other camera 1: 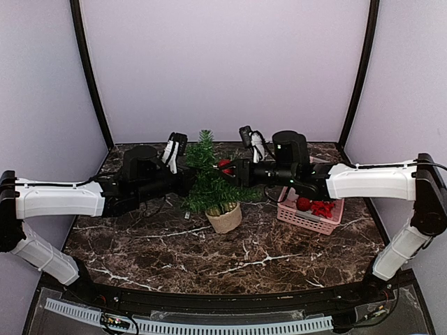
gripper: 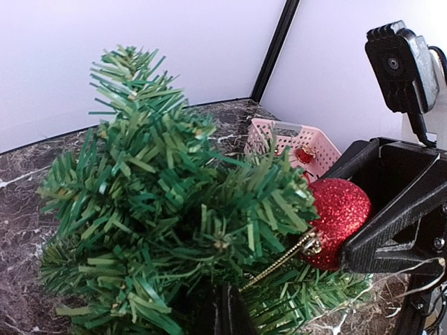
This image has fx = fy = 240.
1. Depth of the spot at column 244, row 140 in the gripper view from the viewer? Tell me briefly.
It's roughly 59.2 cm from the lens.
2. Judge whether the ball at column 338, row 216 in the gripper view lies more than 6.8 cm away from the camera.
yes
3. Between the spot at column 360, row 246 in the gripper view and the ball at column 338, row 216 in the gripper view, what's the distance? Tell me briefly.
Roughly 1.7 cm in a straight line.
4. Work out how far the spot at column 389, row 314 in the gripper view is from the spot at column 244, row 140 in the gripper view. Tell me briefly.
About 51.2 cm apart.
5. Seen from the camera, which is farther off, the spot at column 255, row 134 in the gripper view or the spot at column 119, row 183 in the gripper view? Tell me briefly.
My answer is the spot at column 255, row 134 in the gripper view.
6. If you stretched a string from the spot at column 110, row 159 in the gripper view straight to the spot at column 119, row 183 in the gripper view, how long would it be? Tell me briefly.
My estimate is 1.1 cm.
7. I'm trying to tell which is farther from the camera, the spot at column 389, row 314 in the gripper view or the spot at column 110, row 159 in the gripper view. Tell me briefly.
The spot at column 389, row 314 in the gripper view.
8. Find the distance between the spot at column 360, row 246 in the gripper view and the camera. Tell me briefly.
It's 8.9 cm away.
